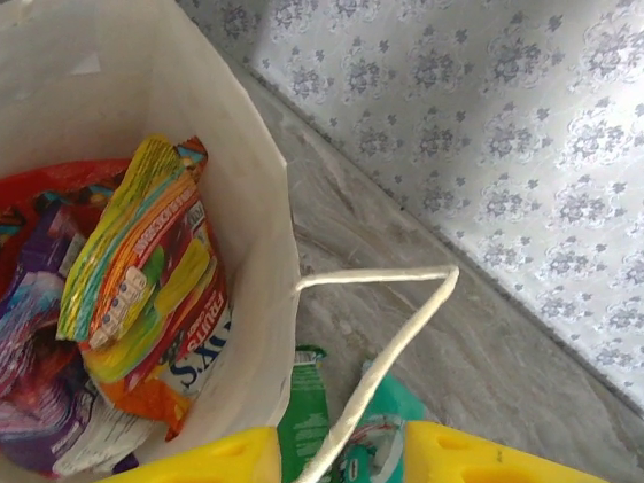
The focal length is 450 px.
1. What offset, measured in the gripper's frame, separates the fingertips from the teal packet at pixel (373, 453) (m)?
right: 0.032 m; down: 0.250 m; forward: 0.231 m
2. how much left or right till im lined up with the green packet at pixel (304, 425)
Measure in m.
left: 0.030 m
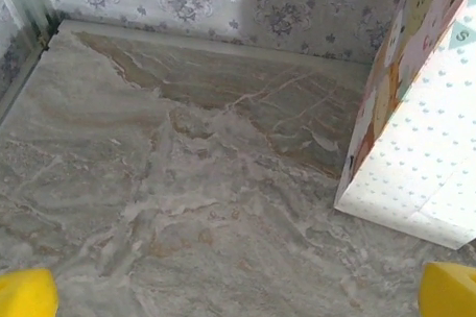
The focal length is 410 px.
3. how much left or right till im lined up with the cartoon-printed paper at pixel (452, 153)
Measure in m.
right: 0.141 m
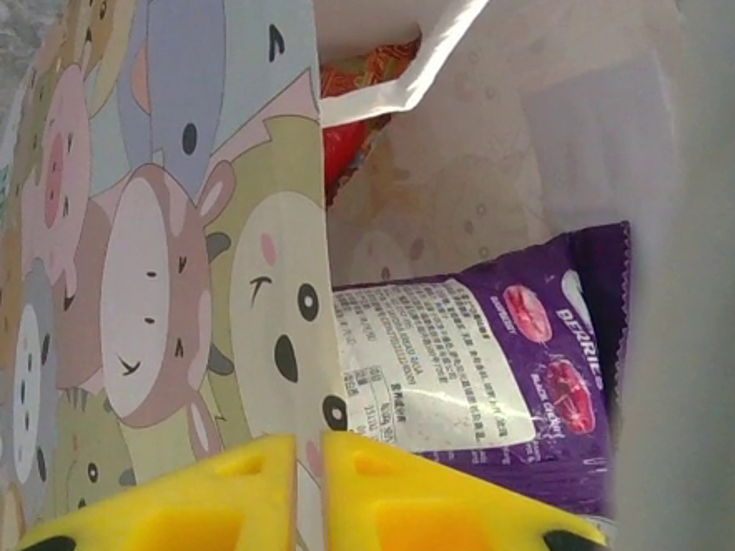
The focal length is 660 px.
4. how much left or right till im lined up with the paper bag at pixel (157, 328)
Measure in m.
left: 0.030 m
